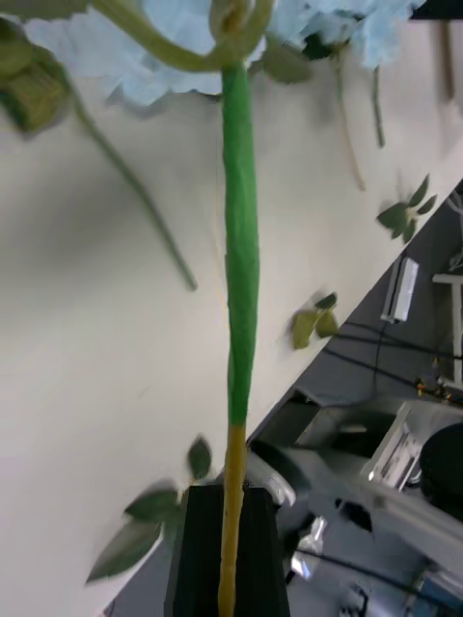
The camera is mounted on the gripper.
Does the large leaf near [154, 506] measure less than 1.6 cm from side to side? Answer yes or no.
No

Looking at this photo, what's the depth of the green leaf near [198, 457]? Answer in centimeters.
Roughly 39.5 cm from the viewpoint.

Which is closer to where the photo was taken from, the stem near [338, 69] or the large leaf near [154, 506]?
The large leaf, I think.

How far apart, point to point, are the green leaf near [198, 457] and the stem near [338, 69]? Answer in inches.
Best guess: 19.1 in.

